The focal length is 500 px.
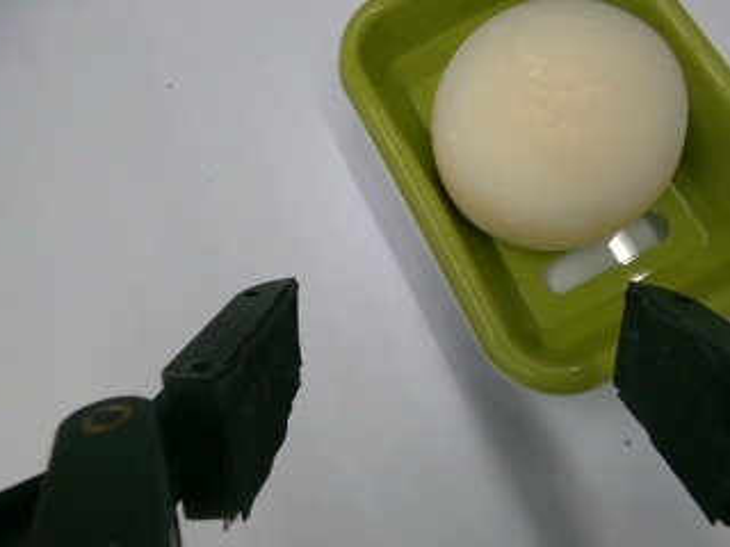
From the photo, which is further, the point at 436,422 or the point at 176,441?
the point at 436,422

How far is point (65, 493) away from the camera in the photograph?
0.175 feet

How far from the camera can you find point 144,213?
196 millimetres

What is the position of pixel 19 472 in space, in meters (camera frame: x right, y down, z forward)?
(-0.122, 0.071, 0.187)

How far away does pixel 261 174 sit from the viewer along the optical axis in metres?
0.187

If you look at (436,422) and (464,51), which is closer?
(464,51)

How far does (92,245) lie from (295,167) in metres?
0.084

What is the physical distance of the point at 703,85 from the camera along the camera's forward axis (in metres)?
0.127

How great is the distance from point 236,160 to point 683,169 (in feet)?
0.503

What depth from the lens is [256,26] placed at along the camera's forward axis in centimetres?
20.1

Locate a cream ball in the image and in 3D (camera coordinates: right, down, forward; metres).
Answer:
[560, 121], at (0.048, -0.037, 0.118)

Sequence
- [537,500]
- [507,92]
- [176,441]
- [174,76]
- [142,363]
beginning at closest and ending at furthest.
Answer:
[176,441]
[507,92]
[537,500]
[142,363]
[174,76]

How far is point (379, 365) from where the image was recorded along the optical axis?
16.4 cm

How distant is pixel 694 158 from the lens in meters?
0.138

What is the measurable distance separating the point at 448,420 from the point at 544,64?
0.107 metres

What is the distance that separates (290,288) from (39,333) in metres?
0.150

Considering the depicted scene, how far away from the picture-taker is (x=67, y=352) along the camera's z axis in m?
0.192

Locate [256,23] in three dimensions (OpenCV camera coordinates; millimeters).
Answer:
(-43, -100, 201)
